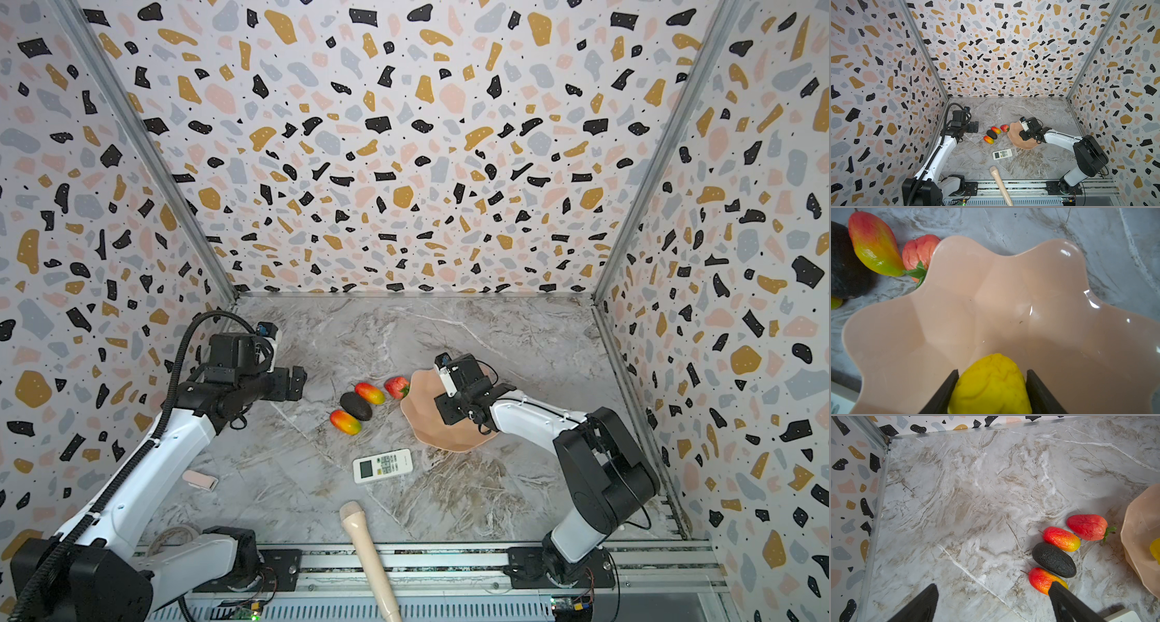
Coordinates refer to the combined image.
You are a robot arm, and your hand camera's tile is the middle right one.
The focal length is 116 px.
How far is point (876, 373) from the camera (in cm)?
9.8
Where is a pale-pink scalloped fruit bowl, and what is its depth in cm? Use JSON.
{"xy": [991, 297], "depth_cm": 12.9}
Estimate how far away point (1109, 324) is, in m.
0.100
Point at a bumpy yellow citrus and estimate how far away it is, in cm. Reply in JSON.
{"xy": [991, 384], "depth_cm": 7.3}
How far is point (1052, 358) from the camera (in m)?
0.128
